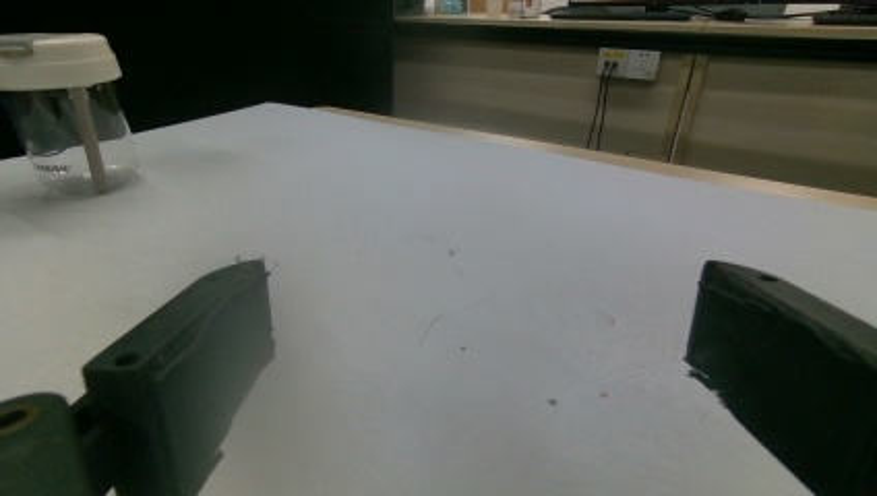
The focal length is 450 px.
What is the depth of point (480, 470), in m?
0.15
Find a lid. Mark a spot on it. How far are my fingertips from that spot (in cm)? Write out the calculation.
Where the fingertips would meet: pixel (473, 282), depth: about 11.2 cm
Lid: pixel (46, 60), depth: about 30.5 cm
Forward = object depth - fingertip depth = 30.5 - 11.2 = 19.3 cm
Right of the fingertips: about -27.5 cm
Down from the fingertips: about -13.7 cm
Total distance = sqrt(forward^2 + right^2 + down^2) = sqrt(19.3^2 + (-27.5)^2 + (-13.7)^2) = 36.3 cm
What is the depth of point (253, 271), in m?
0.08
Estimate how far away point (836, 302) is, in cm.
23.7
